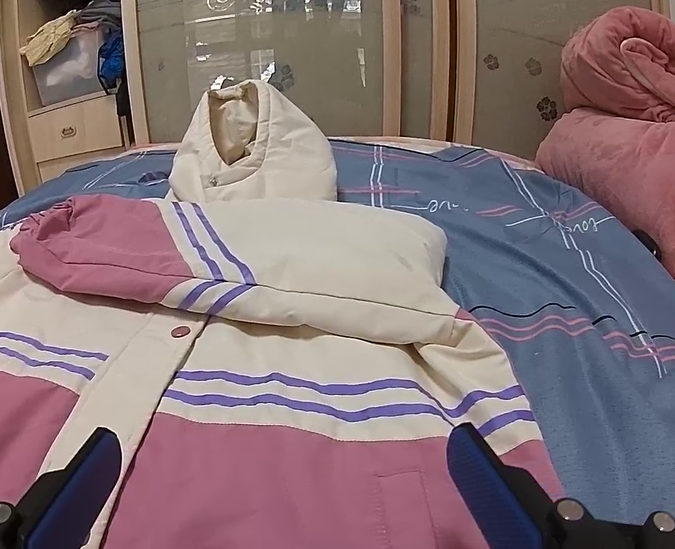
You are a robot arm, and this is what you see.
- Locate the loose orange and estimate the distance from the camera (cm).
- There isn't a loose orange in this view.
